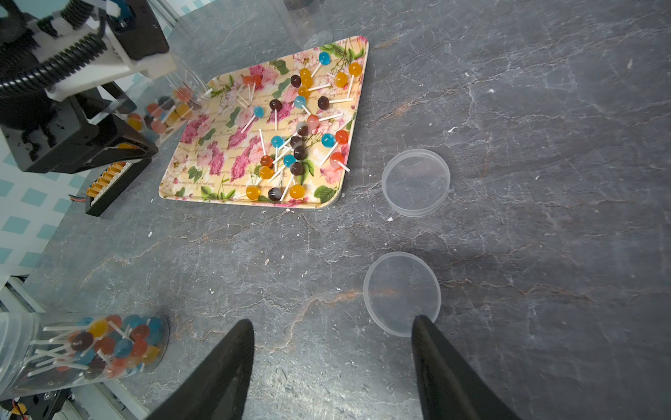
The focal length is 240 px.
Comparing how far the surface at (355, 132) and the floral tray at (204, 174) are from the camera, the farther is the floral tray at (204, 174).
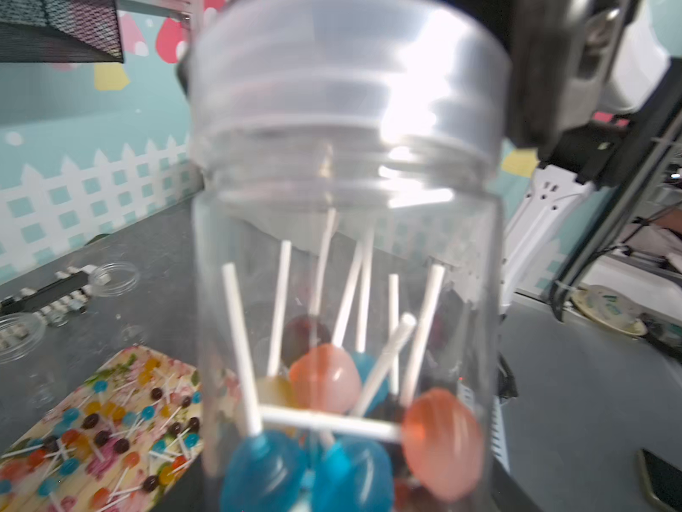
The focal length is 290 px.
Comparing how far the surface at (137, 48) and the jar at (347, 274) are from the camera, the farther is the surface at (137, 48).
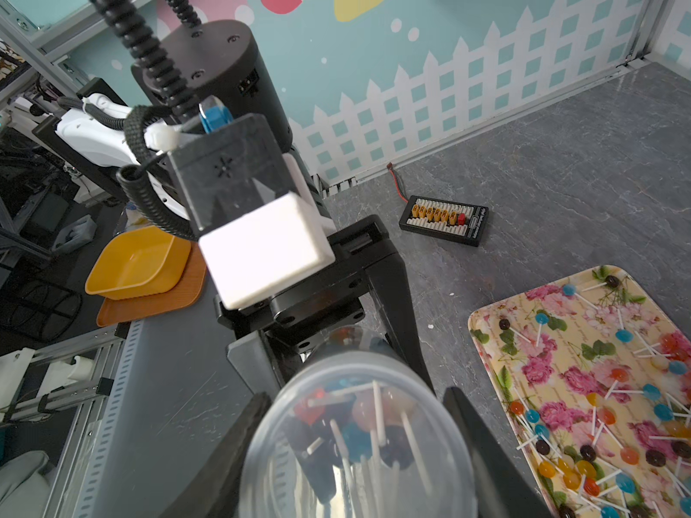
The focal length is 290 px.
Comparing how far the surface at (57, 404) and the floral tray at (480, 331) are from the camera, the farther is the surface at (57, 404).
